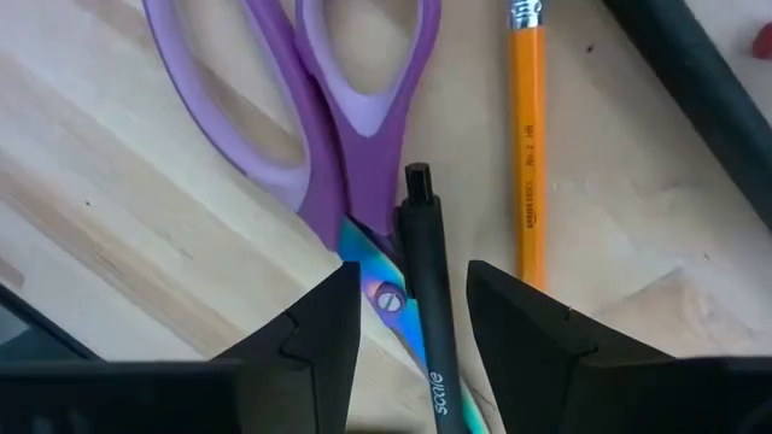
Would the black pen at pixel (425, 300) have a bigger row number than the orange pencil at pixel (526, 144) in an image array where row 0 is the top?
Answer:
Yes.
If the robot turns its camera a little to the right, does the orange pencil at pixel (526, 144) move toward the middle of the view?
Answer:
Yes.
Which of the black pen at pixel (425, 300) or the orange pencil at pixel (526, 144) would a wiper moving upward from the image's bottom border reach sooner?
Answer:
The black pen.
